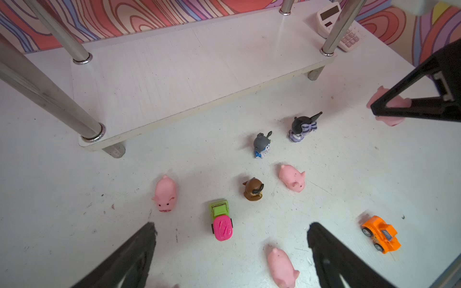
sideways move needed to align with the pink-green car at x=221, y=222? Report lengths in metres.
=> 0.014 metres to the left
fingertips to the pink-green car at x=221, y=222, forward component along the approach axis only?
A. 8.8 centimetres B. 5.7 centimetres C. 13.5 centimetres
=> A
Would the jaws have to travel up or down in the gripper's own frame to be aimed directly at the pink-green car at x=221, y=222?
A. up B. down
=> B
